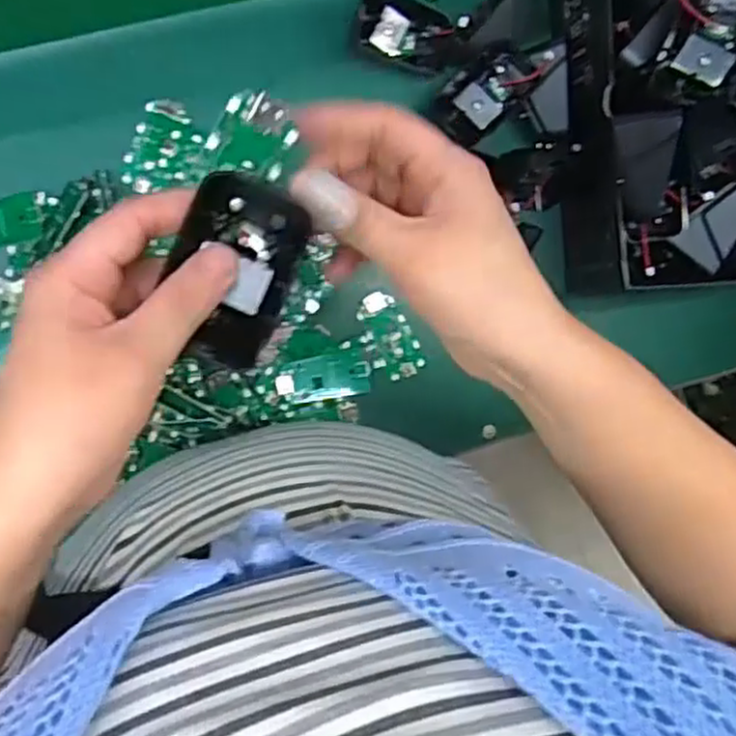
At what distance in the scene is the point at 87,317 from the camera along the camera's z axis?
24.5 centimetres

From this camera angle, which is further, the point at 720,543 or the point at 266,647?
the point at 720,543

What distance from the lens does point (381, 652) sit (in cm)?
21.1

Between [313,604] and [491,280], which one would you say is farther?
[491,280]

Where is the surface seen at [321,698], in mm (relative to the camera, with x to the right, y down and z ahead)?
(-13, 88, 200)

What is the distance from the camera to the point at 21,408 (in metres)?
0.236

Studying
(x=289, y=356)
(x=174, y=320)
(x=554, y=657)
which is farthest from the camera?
(x=289, y=356)

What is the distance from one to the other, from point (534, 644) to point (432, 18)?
1.439ft

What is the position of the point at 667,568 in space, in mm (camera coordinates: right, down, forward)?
(125, 84, 315)

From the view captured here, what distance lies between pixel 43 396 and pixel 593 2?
42.3 cm

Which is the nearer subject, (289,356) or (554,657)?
(554,657)

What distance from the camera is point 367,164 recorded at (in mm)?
327

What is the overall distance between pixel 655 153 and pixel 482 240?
0.235 metres

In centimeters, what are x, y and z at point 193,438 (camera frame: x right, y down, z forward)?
(-11.8, 4.8, 49.9)

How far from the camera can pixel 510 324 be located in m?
0.282

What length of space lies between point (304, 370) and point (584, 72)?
0.275 meters

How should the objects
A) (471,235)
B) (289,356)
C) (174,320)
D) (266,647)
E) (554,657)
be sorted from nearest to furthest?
(554,657)
(266,647)
(174,320)
(471,235)
(289,356)

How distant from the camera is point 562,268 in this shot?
56.0cm

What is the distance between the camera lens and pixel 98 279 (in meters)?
0.252

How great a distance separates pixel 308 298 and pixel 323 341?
34 mm

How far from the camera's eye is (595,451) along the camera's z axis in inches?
11.60

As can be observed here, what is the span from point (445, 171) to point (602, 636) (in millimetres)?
173

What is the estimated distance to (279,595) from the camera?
247mm
